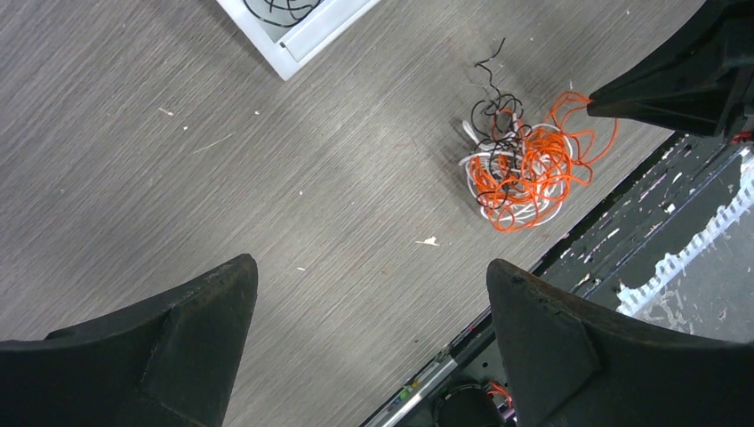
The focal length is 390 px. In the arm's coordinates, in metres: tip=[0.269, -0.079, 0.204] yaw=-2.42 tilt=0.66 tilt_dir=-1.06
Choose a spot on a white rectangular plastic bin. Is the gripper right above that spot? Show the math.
White rectangular plastic bin: at (289, 46)
Where the gripper would land: (337, 186)
Gap right in the picture ≈ -0.033 m
Gap up in the picture ≈ 0.103 m
Picture right, in the arm's axes = (cos(yaw), sin(yaw)) = (cos(-2.42), sin(-2.42)) = (-0.751, -0.661)
Picture up, in the arm's axes = (-sin(yaw), cos(yaw)) = (0.661, -0.751)
Move = gap right · picture right + gap up · picture up = -0.033 · (-0.751, -0.661) + 0.103 · (0.661, -0.751) = (0.093, -0.056) m
New position = tip + move = (0.269, -0.079) + (0.093, -0.056) = (0.362, -0.135) m
Distance to move = √(0.093² + (-0.056)²) = 0.109 m
Lined up (within 0.02 m)? 0.109 ≥ 0.02, so no
